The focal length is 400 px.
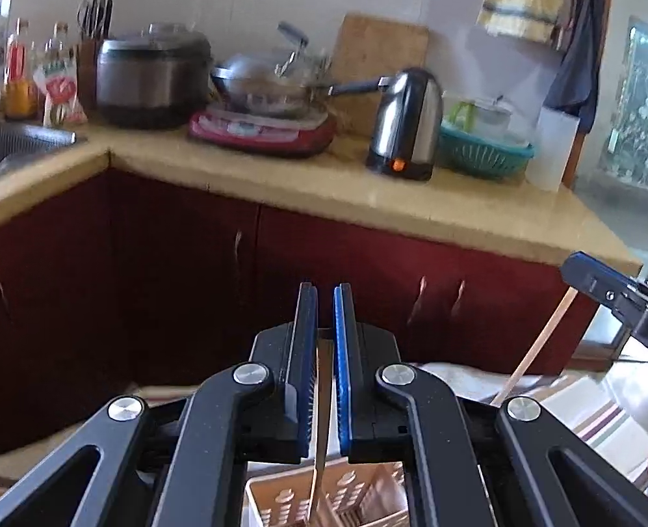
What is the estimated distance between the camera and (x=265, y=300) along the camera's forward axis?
0.815m

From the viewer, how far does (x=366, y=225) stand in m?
0.688

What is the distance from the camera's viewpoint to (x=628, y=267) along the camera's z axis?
621 millimetres

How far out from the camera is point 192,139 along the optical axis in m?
0.834

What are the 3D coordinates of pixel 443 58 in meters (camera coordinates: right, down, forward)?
(0.351, -0.583, 1.010)

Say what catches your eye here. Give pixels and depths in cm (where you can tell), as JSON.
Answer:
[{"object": "striped cloth", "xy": [554, 403]}, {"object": "holder", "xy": [326, 526]}, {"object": "red cabinets", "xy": [169, 272], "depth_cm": 83.8}, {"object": "counter", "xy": [391, 194], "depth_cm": 72.0}, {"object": "chopstick", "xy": [318, 442]}]

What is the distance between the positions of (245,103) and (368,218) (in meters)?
0.400

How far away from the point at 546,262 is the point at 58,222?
89.6 cm

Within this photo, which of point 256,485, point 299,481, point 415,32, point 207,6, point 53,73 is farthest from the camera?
point 207,6

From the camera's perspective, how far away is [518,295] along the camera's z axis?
0.714 m

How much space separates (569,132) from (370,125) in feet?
1.817

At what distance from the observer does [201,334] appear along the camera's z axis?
0.904 m

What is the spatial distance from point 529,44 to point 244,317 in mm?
1078

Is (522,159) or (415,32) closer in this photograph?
(522,159)

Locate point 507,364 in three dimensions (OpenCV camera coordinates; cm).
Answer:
(40.2, 23.7, 80.5)

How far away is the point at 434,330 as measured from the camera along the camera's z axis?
0.774 m

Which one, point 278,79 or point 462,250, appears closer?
point 462,250

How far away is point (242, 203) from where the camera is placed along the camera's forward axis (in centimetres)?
72.1
